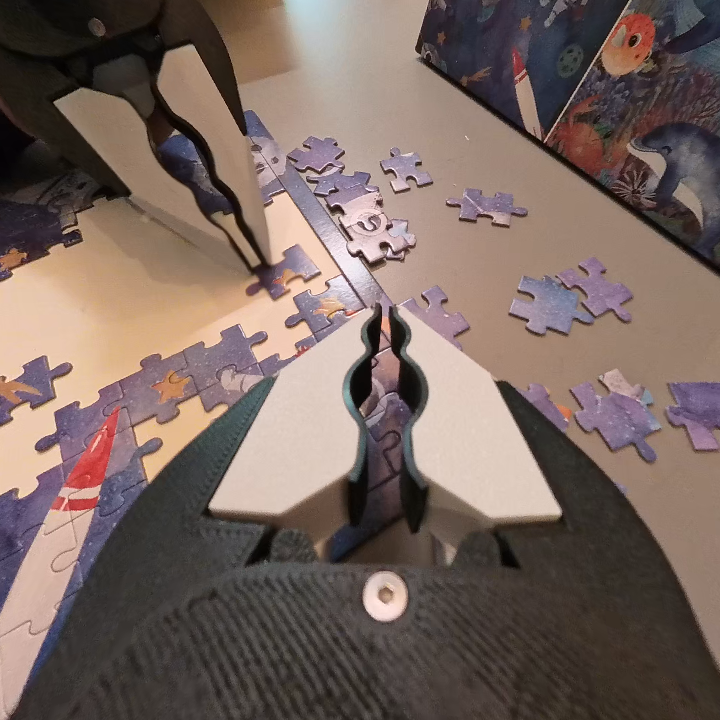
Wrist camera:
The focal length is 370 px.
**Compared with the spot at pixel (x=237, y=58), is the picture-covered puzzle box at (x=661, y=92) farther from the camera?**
no

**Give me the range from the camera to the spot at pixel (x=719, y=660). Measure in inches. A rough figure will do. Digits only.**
5

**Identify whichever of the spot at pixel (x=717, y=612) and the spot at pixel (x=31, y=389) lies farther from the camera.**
spot at pixel (x=31, y=389)

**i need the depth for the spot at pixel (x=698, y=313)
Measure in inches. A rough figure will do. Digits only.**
7

